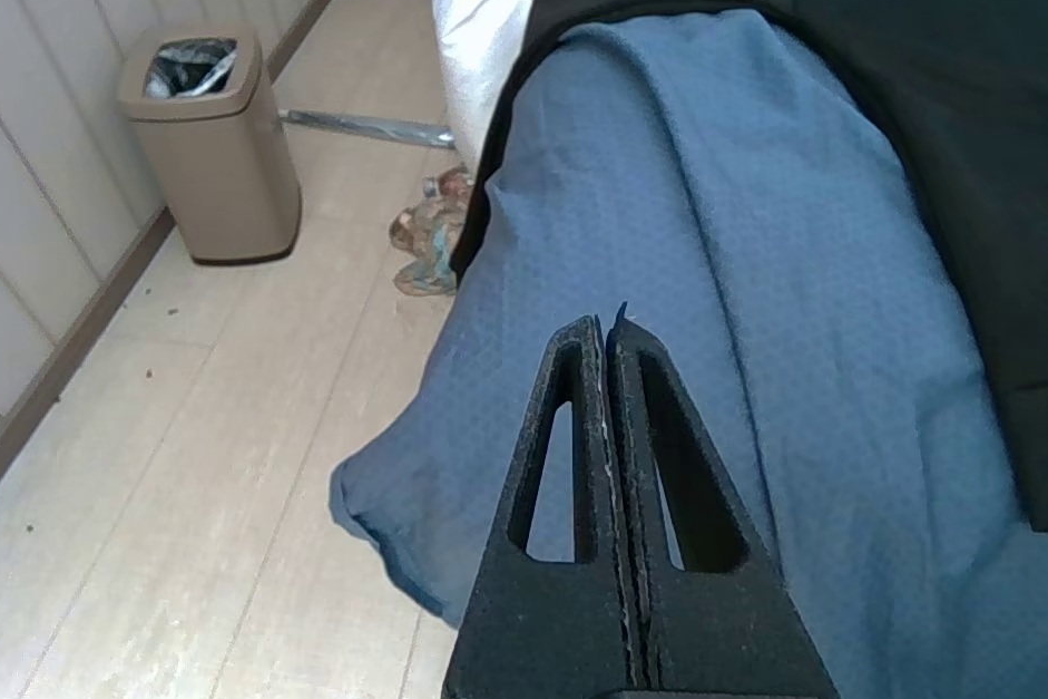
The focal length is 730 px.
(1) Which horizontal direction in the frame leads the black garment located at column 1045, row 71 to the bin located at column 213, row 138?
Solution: Left
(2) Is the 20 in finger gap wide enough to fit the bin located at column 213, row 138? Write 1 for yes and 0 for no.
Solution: 1
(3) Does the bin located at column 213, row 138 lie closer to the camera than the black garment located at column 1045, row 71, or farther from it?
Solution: Farther
